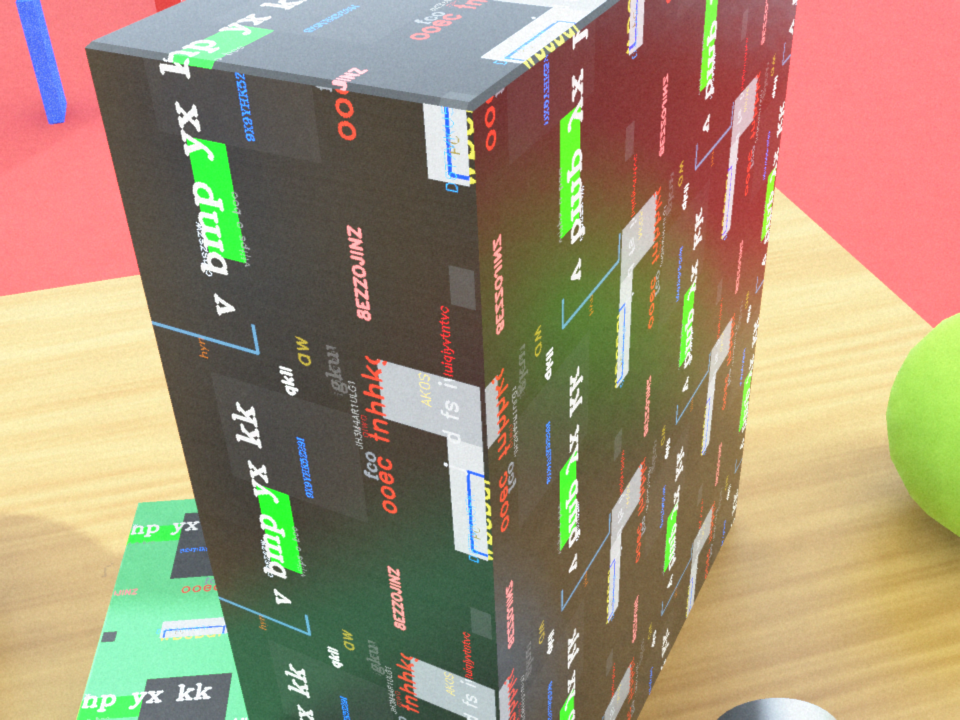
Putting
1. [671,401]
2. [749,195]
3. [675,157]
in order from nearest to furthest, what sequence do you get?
[675,157], [671,401], [749,195]

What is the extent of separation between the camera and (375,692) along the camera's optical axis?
0.212 metres

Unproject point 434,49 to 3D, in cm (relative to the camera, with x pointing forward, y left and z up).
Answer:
(15.0, 0.6, 4.2)

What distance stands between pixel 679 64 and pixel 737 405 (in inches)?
5.70

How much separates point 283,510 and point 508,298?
0.065 metres

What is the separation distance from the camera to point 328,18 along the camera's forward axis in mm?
163

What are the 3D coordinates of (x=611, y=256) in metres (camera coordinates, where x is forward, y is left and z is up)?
(0.191, -0.023, 0.018)

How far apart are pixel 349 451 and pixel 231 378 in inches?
0.92

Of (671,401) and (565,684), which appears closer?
(565,684)

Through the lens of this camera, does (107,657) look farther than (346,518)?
Yes

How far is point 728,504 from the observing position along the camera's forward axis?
1.140ft

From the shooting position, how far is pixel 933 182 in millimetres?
2126

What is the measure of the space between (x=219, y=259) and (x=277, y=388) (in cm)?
2.3

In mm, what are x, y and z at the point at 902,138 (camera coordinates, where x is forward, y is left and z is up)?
(2298, -869, 456)

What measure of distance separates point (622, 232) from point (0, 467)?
0.966 feet

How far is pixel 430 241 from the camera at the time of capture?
14.7 centimetres

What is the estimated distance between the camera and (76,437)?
416 mm

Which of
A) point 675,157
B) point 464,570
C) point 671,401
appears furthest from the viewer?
point 671,401

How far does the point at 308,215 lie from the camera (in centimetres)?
15.5

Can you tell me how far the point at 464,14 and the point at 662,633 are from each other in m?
0.197

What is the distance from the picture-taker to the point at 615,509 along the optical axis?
23.2 cm

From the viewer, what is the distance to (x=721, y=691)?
30.9 cm
